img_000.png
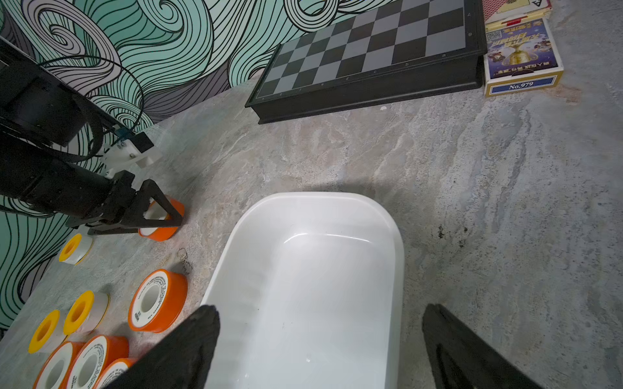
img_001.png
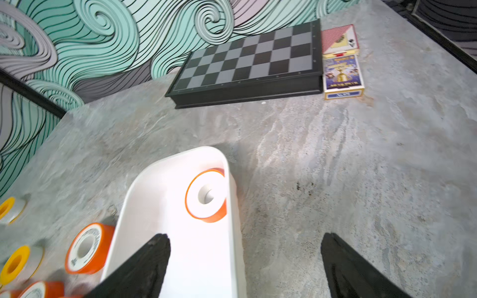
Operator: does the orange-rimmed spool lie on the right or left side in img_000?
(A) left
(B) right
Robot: (A) left
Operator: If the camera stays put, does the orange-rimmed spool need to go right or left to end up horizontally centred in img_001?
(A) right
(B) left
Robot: (A) right
